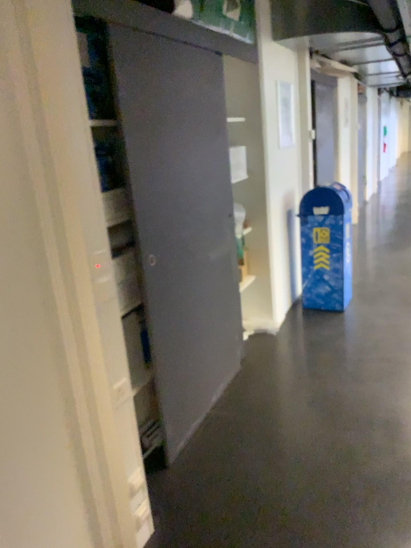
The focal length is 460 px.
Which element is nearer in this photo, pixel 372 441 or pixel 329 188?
pixel 372 441

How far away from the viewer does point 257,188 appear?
3.41m

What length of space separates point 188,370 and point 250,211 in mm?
1418

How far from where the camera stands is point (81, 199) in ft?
4.81

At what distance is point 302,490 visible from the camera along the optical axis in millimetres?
2062

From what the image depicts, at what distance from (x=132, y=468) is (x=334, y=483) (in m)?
0.93

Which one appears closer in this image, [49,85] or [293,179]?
[49,85]

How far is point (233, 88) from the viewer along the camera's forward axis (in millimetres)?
3244

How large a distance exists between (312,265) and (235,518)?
243cm

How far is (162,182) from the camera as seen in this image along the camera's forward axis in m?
2.19

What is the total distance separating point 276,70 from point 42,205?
286cm

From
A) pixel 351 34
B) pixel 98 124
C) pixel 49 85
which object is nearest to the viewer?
pixel 49 85

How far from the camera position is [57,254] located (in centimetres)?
148

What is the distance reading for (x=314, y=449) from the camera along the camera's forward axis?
2309 millimetres

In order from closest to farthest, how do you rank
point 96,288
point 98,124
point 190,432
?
point 96,288 < point 98,124 < point 190,432

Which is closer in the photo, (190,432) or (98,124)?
(98,124)

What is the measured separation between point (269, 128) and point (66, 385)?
2.59 meters

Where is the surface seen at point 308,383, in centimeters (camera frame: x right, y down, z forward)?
(65, 73, 292)

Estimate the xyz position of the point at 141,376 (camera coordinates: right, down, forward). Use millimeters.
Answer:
(-327, 563, 2393)

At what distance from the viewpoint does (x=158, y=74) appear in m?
2.11

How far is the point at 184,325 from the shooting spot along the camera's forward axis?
7.97ft

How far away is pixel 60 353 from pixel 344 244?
2.87 meters

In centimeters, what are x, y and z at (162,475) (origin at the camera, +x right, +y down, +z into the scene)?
(-20, 100, 224)
